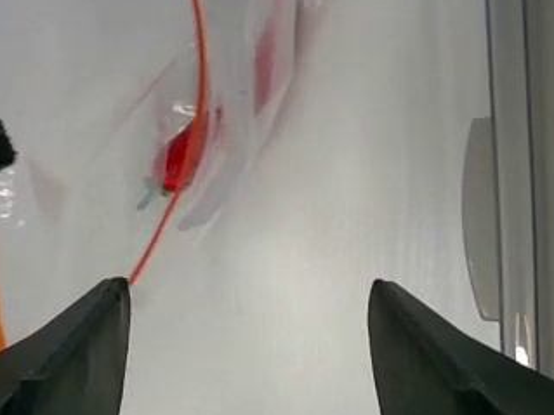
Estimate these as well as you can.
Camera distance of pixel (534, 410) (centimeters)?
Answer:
approximately 7.9 cm
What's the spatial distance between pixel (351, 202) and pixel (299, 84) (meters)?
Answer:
approximately 0.078 m
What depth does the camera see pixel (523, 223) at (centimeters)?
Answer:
approximately 29.6 cm
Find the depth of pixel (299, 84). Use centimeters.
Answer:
approximately 41.5 cm
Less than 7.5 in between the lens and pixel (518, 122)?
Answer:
no
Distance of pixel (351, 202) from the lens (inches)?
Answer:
approximately 16.2 in
